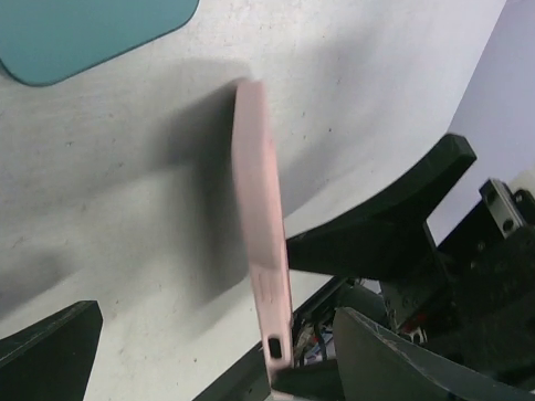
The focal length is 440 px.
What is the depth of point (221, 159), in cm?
20.4
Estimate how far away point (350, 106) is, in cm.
29.4
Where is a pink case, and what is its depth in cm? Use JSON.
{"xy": [261, 253], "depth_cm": 16.4}
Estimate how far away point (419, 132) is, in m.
0.477
